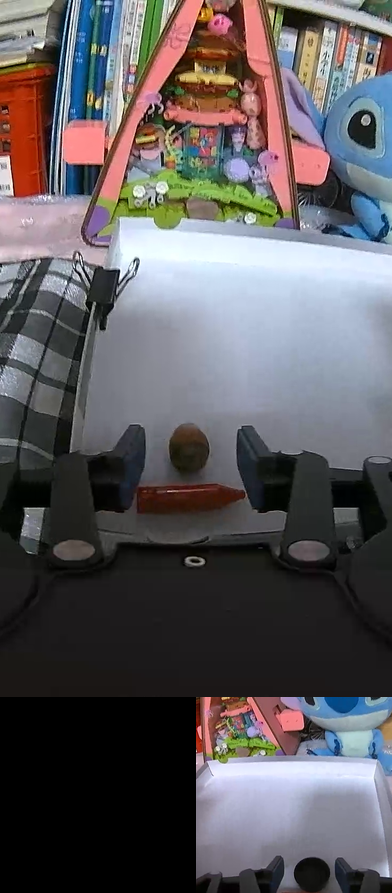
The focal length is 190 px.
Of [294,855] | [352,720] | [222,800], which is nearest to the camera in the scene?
[294,855]

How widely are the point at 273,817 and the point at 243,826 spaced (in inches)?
1.55

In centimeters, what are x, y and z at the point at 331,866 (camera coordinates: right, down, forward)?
(3.7, 7.1, 17.9)

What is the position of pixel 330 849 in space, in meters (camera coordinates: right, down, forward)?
(0.039, 0.057, 0.194)

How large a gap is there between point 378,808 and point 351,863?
0.090 metres

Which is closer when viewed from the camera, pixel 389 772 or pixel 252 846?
pixel 252 846

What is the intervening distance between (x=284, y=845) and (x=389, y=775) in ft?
0.669

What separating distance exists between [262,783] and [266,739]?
8.0cm

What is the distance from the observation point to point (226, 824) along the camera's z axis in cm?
23.8

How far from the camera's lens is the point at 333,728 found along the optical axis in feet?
0.914

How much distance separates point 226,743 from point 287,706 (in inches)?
5.12

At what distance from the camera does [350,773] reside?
27.9 centimetres

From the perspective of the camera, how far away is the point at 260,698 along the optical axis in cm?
28.3

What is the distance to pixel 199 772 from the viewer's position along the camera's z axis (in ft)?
1.008

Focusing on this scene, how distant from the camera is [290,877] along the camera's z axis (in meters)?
0.175

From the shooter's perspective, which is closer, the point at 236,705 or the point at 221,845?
the point at 221,845

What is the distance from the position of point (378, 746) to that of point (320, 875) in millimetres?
220

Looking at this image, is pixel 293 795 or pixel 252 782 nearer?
pixel 293 795

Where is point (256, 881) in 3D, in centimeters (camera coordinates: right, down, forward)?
(-1.7, 3.7, 7.6)

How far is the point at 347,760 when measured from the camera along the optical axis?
0.901 feet

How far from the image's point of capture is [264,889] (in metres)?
0.083

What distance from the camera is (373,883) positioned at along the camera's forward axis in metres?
0.071

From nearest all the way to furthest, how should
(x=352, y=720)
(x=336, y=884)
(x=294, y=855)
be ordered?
(x=336, y=884) < (x=294, y=855) < (x=352, y=720)
